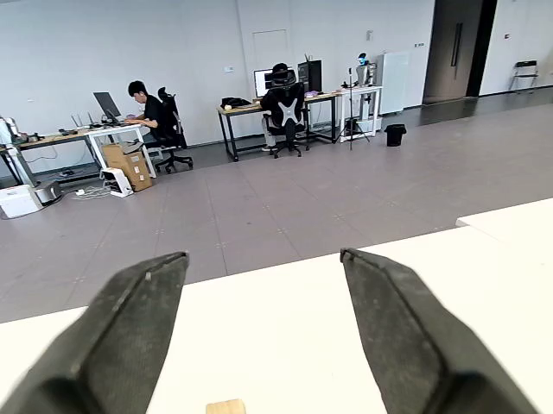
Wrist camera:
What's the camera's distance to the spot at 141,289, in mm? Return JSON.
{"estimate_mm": 68}
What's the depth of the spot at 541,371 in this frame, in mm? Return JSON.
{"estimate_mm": 242}
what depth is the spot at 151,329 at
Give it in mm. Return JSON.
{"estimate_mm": 72}
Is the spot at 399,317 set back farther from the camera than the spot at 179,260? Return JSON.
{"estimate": false}
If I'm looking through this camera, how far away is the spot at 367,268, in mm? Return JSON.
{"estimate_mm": 78}
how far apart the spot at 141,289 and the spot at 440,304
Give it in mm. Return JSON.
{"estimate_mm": 73}
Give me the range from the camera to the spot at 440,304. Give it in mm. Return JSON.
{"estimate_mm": 60}
